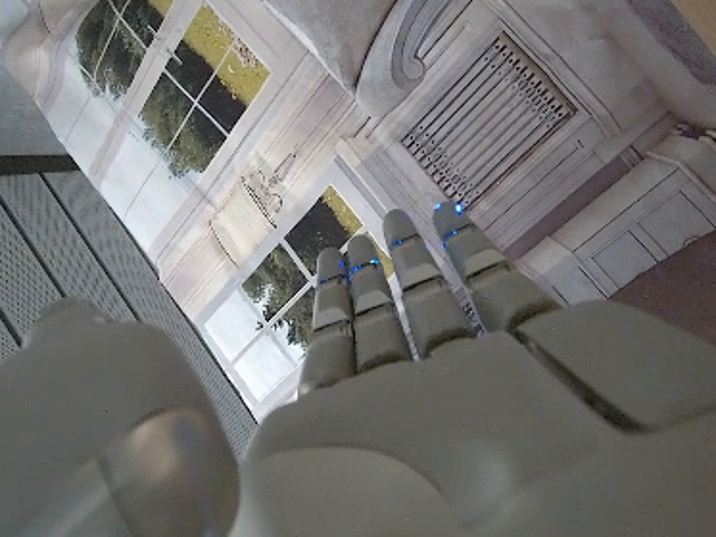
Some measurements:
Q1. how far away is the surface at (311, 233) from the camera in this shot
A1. 0.714 m.

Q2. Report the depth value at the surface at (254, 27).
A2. 0.659 m.

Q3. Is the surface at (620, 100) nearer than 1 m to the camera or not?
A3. Yes.

